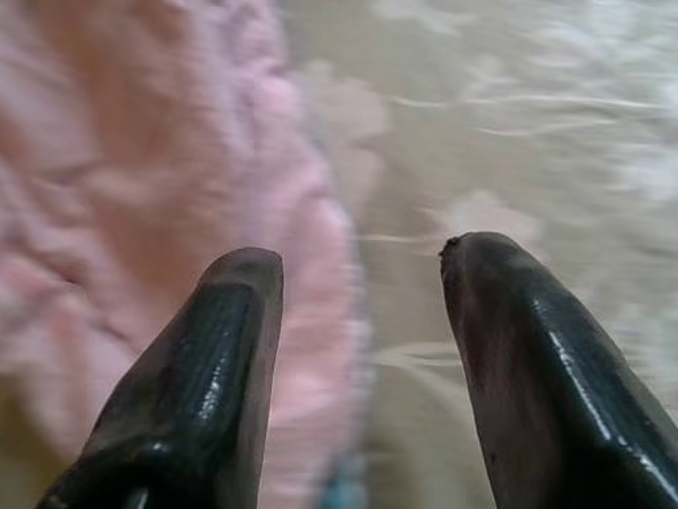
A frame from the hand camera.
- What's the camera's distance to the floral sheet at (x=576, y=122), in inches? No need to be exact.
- 10 in
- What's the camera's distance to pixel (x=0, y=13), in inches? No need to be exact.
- 9 in
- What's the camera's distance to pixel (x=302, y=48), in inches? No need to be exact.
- 11 in
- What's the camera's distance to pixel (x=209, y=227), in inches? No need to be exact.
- 7 in
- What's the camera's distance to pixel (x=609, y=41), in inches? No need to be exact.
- 11 in
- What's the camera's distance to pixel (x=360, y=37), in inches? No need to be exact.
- 11 in
